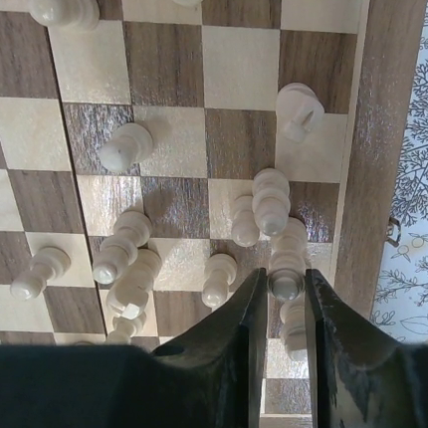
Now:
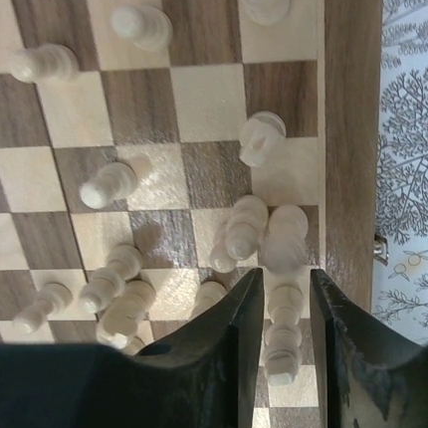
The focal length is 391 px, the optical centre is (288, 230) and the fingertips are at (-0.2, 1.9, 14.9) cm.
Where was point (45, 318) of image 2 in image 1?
[45, 283]
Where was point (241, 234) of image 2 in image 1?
[274, 209]
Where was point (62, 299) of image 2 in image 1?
[61, 264]
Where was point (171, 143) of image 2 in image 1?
[194, 108]
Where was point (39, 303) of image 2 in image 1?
[36, 267]
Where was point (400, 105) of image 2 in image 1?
[425, 88]
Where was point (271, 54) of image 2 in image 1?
[311, 23]
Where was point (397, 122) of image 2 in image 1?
[420, 106]
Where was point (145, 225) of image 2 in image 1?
[157, 192]
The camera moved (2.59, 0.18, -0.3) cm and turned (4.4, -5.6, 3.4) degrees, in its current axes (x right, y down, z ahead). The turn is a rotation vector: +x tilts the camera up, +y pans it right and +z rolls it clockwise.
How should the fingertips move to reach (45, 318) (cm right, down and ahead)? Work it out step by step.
In image 1: (45, 283)
Lens distortion: small
Corrected for the turn = (45, 283) rotated by (-4.4, 5.6, -3.4) degrees = (96, 323)
Shift in x = 96 - 45 = 51 px
Pixels from centre = 96 - 288 = -192 px
Depth = (focal length * move right - pixels from centre * move ahead) / shift = (391 * 2.59 - (-192) * (-0.3)) / 51 = (1012.69 - 57.6) / 51 = 955.09 / 51 = 18.7 cm
Right of the camera: about -11.8 cm
Down from the camera: about 4.3 cm
Offset = (right, down, depth) - fingertips = (-11.8, 4.3, 18.7) - (-0.2, 1.9, 14.9) = (-11.6, 2.4, 3.8) cm
Between the fingers? no
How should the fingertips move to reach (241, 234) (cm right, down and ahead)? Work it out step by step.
In image 1: (274, 209)
Lens distortion: small
Corrected for the turn = (274, 209) rotated by (-4.4, 5.6, -3.4) degrees = (312, 239)
Shift in x = 312 - 241 = 71 px
Pixels from centre = 312 - 288 = 24 px
Depth = (focal length * move right - pixels from centre * move ahead) / shift = (391 * 2.59 - 24 * (-0.3)) / 71 = (1012.69 - (-7.2)) / 71 = 1019.89 / 71 = 14.4 cm
Right of the camera = (x - centre x) * depth / focal length = (241 - 288) * 14.4 / 391 = -1.7 cm
Down from the camera = (y - centre y) * depth / focal length = (234 - 230) * 14.4 / 391 = 0.1 cm
Offset = (right, down, depth) - fingertips = (-1.7, 0.1, 14.4) - (-0.2, 1.9, 14.9) = (-1.5, -1.8, -0.5) cm
Between the fingers? maybe
